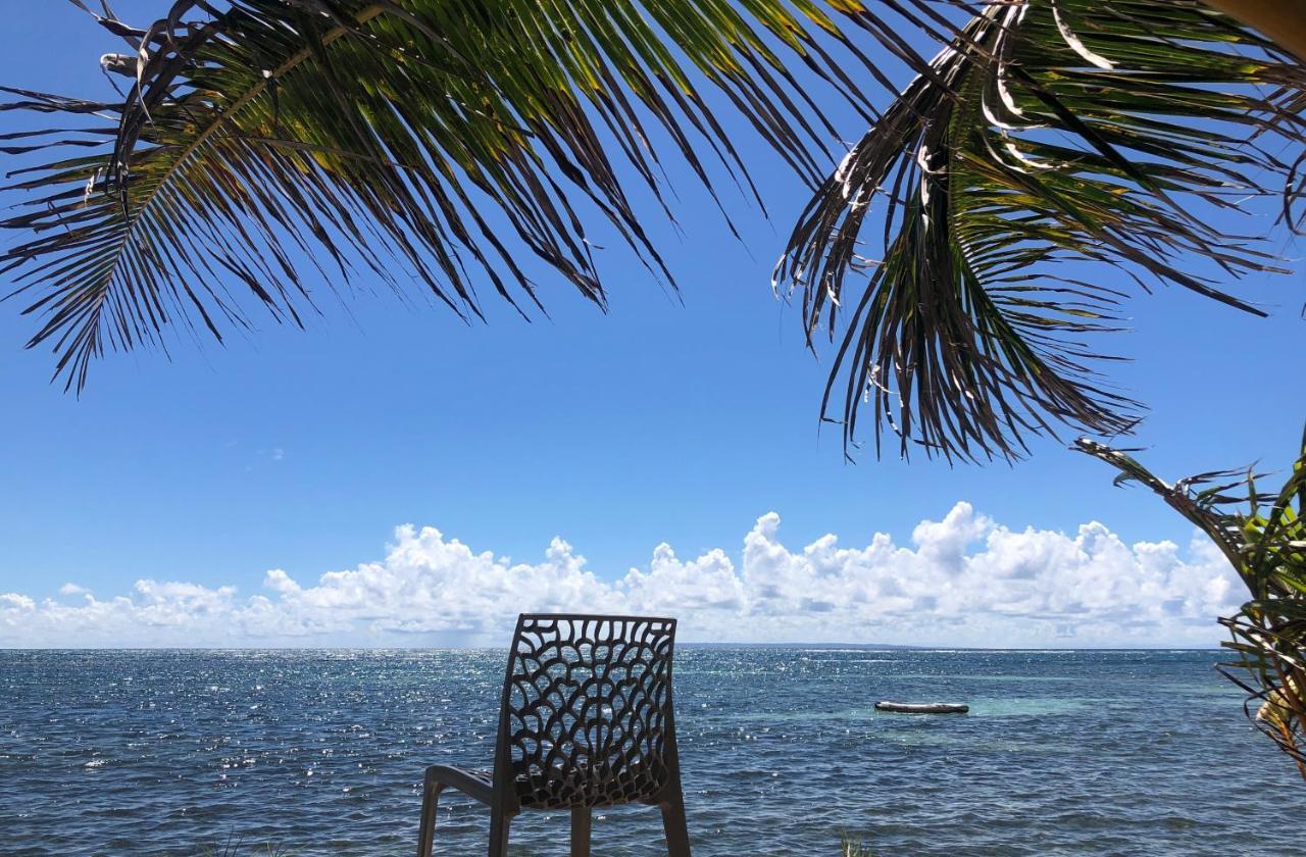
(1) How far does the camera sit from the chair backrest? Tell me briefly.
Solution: Maybe 2.90 m.
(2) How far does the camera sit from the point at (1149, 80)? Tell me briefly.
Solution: Maybe 2.28 m.
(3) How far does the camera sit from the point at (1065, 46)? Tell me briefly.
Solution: Maybe 2.31 m.
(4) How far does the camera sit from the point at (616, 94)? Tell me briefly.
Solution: Maybe 2.14 m.
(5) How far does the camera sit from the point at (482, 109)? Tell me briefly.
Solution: Maybe 2.17 m.
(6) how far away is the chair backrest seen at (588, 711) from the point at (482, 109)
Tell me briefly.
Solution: Best guess: 1.49 m.
